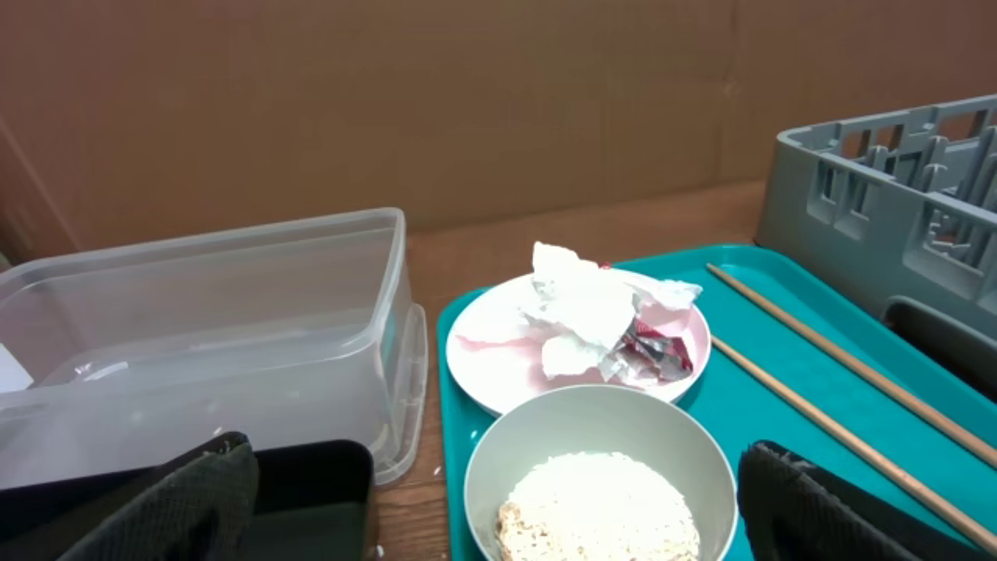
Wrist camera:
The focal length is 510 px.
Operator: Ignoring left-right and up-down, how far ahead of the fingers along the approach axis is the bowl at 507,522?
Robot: Close to 9.9 cm.
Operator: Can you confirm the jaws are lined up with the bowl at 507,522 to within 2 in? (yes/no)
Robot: no
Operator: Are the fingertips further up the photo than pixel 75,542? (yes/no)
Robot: Yes.
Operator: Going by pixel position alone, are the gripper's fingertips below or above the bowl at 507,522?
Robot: The gripper's fingertips appear above the bowl at 507,522 in the shot.
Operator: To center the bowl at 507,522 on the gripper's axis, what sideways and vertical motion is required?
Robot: It's 0.4 cm to the right and 14.2 cm down in the gripper's frame.
